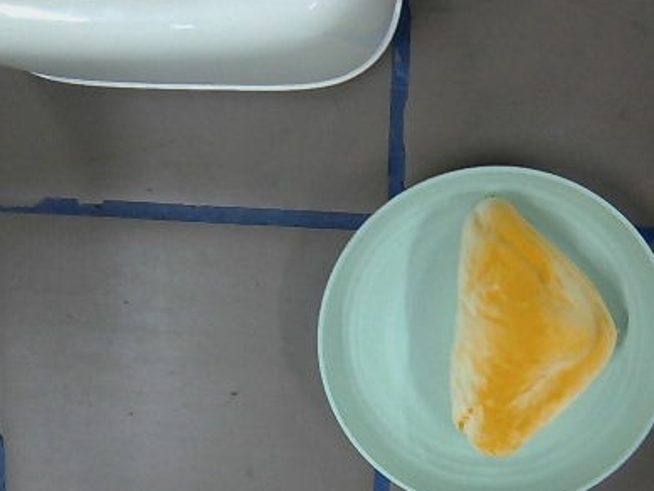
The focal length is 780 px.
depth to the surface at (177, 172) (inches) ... 18.5
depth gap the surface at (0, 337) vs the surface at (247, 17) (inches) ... 7.8
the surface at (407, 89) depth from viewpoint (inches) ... 17.6
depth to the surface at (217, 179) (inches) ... 18.4
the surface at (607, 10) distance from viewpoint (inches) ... 16.9
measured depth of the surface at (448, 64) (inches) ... 17.4
